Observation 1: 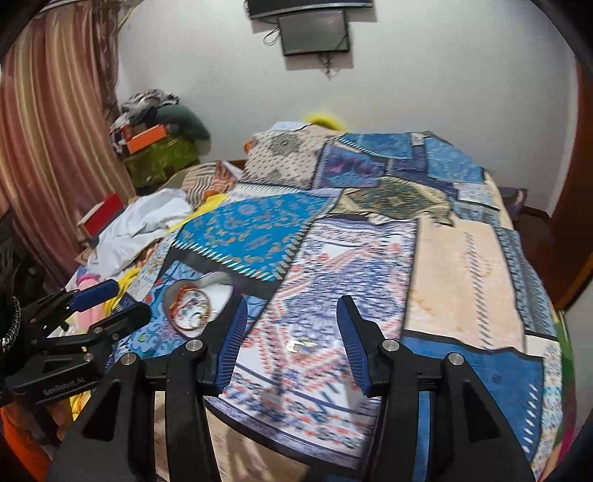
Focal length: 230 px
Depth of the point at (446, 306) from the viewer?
19.2 cm
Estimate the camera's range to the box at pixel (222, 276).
27.7 cm
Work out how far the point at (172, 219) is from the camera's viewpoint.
74.0 cm
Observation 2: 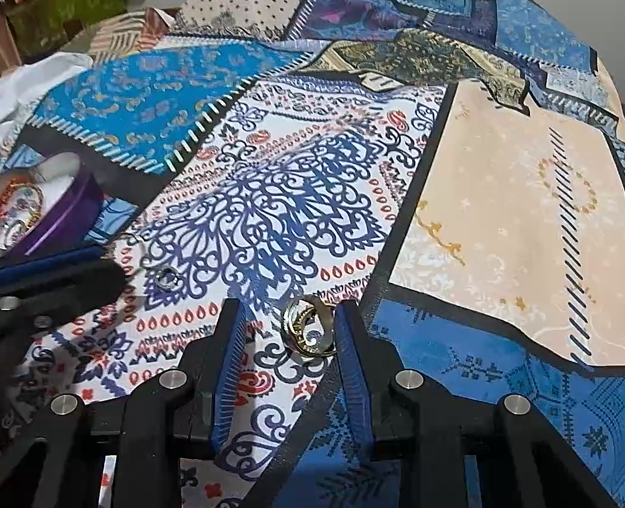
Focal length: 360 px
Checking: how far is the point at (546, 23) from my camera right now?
45.0 cm
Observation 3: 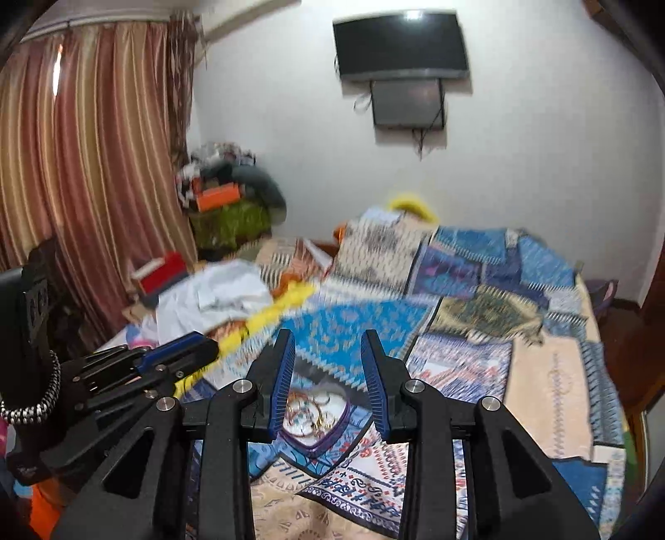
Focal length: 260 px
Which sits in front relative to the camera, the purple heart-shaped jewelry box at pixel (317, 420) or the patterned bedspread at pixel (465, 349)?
the purple heart-shaped jewelry box
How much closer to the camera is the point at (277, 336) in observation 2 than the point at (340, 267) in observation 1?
15.6 cm
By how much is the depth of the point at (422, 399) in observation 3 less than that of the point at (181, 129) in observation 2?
18.7 cm
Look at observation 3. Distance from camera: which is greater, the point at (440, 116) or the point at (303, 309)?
the point at (440, 116)
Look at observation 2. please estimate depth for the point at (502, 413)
6.8 cm
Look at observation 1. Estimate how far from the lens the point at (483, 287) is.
21.1 cm
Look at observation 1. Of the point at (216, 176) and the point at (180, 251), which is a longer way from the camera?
the point at (216, 176)
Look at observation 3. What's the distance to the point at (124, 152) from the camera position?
120.5 cm
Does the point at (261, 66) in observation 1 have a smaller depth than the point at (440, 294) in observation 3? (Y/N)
N
